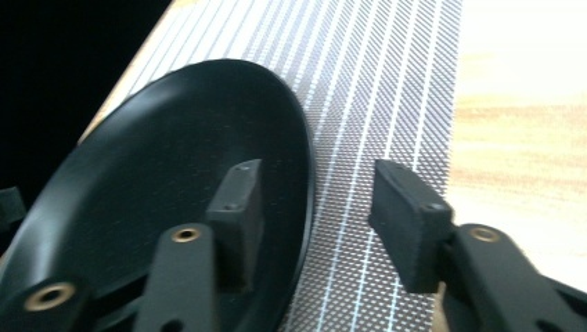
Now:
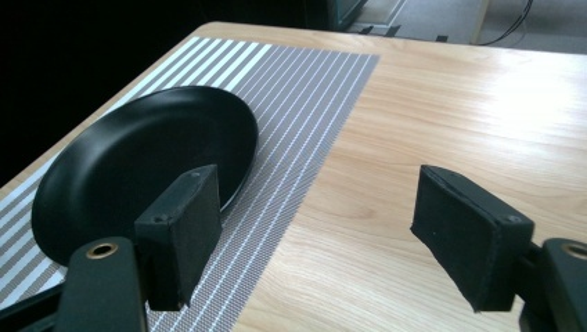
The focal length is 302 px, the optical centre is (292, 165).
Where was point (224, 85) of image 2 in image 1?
[228, 51]
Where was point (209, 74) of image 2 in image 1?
[204, 42]
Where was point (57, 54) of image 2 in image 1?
[54, 89]
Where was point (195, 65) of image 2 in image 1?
[182, 42]
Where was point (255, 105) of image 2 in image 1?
[282, 70]
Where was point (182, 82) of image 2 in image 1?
[169, 71]
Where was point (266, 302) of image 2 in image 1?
out of view
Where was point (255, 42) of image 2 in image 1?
out of view
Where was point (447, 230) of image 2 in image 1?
on the gripper
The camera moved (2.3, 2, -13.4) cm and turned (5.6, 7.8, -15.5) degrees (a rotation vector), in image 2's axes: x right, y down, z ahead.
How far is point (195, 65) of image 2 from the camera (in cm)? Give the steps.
Match in image 1: (182, 42)
Lens distortion: small
Corrected for the turn = (182, 42) rotated by (-5.6, -7.8, 15.5) degrees = (173, 39)
Shift in y = 39 − 65 = -26 px
Pixels from centre = 39 − 165 = -126 px
Depth = (focal length × move down − pixels from centre × move ahead) ÷ shift = (302 × 2 − (-126) × (-13.4)) ÷ (-26) = (604 − 1688.4) ÷ (-26) = -1084.4 ÷ (-26) = 41.7 cm
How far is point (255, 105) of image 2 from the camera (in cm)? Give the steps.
Match in image 1: (282, 70)
Lens distortion: small
Corrected for the turn = (282, 70) rotated by (-5.6, -7.8, 15.5) degrees = (263, 96)
Shift in y = 96 − 105 = -9 px, too small to triangulate
Depth by eye ≈ 33.9 cm
